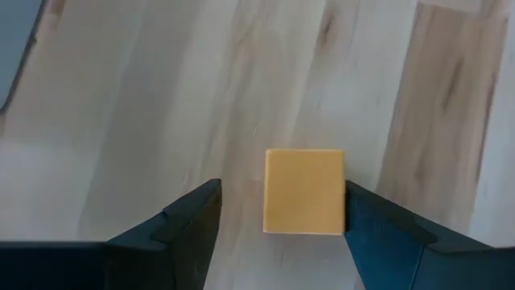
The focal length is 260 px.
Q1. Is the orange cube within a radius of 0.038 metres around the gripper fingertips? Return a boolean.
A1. True

